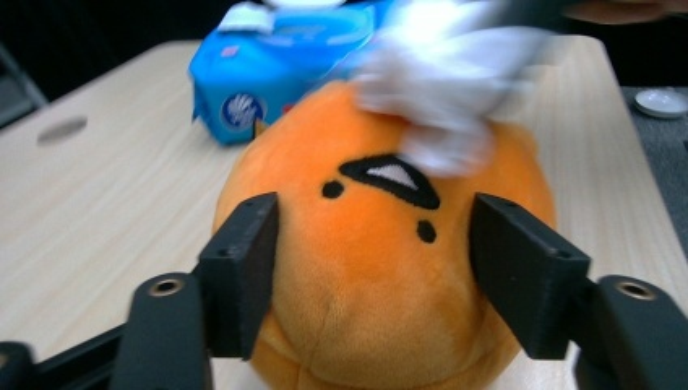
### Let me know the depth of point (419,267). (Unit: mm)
Roughly 83 mm from the viewpoint.

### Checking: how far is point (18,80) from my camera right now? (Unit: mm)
I'd say 1564 mm.

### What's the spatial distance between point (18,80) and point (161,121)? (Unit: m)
Best guess: 1.806 m.

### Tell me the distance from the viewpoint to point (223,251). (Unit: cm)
I'd estimate 6.7 cm.

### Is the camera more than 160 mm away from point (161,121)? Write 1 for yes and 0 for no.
1

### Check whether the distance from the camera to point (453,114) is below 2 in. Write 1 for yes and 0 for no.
0

